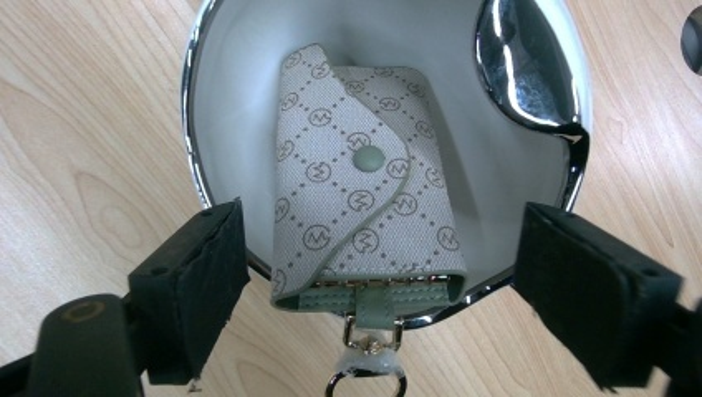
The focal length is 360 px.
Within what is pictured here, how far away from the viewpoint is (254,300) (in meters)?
0.194

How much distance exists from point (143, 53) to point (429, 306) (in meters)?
0.173

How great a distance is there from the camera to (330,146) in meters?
0.126

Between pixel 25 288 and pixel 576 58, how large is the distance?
0.238 meters

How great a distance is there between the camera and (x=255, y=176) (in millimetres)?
139

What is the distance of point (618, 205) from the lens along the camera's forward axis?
247 millimetres

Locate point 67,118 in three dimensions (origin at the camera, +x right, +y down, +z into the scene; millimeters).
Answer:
(-132, -38, 167)

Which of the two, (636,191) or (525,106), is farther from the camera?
(636,191)

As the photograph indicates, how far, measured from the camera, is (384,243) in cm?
11.2

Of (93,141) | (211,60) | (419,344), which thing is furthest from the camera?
(419,344)

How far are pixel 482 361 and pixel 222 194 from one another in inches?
7.88

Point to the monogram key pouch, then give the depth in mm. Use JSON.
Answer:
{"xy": [365, 199], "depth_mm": 115}

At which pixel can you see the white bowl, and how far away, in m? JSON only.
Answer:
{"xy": [249, 50], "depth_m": 0.135}

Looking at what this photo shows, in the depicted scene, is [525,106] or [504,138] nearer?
[525,106]

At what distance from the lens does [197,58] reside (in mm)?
103

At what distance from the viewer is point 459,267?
0.362ft

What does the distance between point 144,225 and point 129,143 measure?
0.041 metres

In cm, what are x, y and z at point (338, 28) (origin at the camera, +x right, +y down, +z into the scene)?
(-0.5, -7.1, 15.0)

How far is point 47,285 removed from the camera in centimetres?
17.0
